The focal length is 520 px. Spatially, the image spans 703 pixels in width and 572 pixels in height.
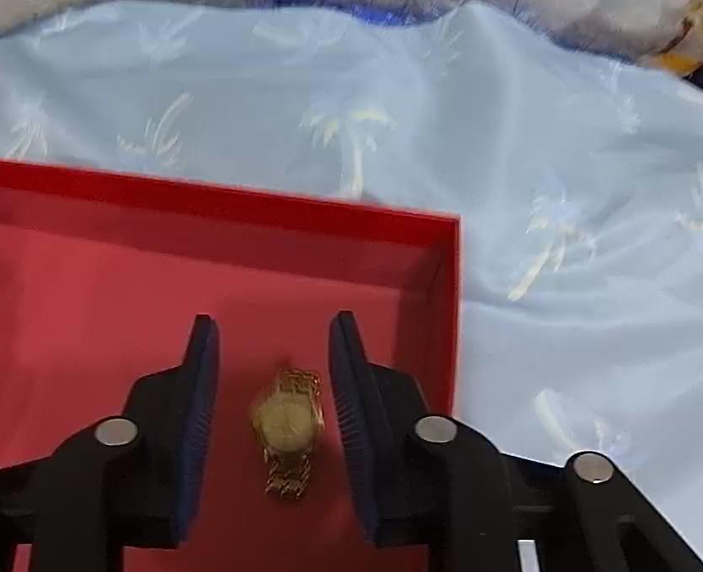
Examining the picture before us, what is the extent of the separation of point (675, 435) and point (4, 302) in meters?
0.285

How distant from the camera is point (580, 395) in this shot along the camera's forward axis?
0.607ft

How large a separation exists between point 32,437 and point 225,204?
0.118 m

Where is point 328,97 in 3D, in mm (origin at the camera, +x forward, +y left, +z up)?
(228, 9, 85)

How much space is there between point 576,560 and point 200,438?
6.4cm

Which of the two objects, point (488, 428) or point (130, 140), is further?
point (130, 140)

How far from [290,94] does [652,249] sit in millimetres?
178

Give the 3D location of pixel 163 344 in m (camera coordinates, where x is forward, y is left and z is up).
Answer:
(0.193, 0.071, -0.024)

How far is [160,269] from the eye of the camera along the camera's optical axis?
20.9 cm

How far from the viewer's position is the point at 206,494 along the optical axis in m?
0.167

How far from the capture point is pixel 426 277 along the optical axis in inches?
7.80

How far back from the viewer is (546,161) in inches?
8.39

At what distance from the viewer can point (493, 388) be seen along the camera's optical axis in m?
0.189

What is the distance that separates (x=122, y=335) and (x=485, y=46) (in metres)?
0.208

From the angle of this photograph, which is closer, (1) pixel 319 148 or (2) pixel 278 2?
(1) pixel 319 148

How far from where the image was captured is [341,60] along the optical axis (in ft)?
0.800

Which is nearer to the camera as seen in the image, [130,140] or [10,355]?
[10,355]

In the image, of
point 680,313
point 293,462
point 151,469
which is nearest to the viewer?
point 151,469

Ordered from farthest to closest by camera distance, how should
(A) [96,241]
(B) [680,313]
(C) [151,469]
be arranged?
1. (A) [96,241]
2. (B) [680,313]
3. (C) [151,469]

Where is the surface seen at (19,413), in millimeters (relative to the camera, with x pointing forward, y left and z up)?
(173, 127, -56)

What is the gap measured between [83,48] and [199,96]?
10.8cm

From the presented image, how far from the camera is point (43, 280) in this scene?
0.665 feet

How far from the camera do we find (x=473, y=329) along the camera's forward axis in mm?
201
